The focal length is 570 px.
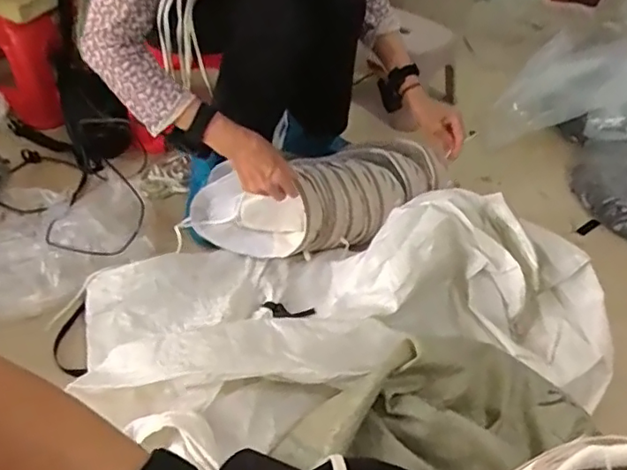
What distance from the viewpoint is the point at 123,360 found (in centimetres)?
68.2

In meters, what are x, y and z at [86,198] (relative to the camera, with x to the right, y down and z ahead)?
(-0.464, -0.075, 1.177)

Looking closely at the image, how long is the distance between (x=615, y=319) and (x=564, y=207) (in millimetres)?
370

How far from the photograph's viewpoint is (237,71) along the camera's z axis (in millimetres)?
1035

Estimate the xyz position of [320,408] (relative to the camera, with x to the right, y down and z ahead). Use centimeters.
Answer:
(0.7, 18.9, 62.5)

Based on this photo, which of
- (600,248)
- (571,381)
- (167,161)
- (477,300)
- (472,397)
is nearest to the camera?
(472,397)

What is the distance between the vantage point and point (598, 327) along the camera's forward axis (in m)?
0.87

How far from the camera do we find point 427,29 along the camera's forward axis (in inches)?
51.33

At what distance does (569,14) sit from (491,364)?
1.31 m

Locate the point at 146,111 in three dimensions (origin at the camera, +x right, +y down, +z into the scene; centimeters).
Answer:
(-25.9, -19.1, 89.0)

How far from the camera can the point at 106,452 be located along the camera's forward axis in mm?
262

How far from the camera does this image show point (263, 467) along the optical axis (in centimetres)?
57.8

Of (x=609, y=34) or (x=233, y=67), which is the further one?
(x=609, y=34)

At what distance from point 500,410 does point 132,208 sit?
2.716 ft

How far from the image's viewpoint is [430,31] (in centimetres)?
131.5

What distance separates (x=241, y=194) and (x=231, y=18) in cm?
30.5

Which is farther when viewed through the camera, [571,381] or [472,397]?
[571,381]

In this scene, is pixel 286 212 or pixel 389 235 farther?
pixel 286 212

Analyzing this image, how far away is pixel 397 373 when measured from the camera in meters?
0.61

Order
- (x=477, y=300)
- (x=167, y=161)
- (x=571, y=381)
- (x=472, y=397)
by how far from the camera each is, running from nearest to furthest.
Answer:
1. (x=472, y=397)
2. (x=571, y=381)
3. (x=477, y=300)
4. (x=167, y=161)

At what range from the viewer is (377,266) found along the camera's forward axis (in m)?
0.87

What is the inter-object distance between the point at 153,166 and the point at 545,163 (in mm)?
877

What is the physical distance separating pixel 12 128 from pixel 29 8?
0.911ft
